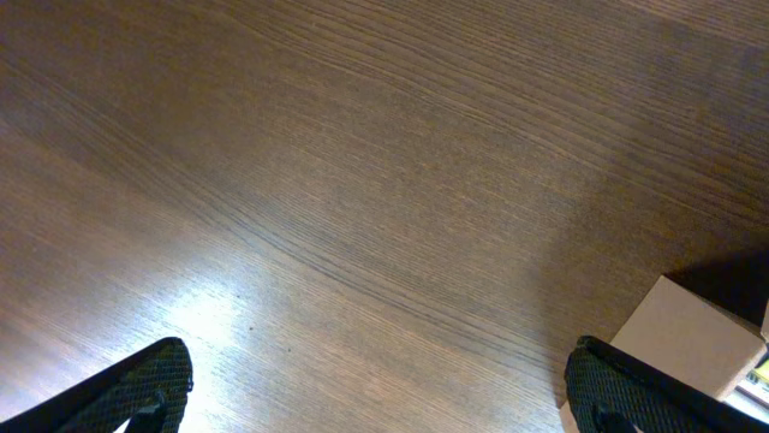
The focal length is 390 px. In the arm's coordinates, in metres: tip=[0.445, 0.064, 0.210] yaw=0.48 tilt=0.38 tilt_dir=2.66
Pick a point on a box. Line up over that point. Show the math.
Box: pixel (681, 334)
Going straight down, the gripper lands at: (447, 220)
Gap right in the picture ≈ 0.144 m
Gap up in the picture ≈ -0.053 m
Picture right, in the arm's axes = (cos(yaw), sin(yaw)) = (cos(0.48), sin(0.48)) = (0.887, 0.462)
Picture up, in the arm's axes = (-sin(yaw), cos(yaw)) = (-0.462, 0.887)
Move = gap right × picture right + gap up × picture up = 0.144 × (0.887, 0.462) + (-0.053) × (-0.462, 0.887) = (0.152, 0.020) m
Goal = tip + move = (0.445, 0.064) + (0.152, 0.020) = (0.597, 0.084) m
Length of the move = √(0.152² + 0.020²) = 0.153 m
Lined up already (within 0.02 m)? 0.153 ≥ 0.02, so no
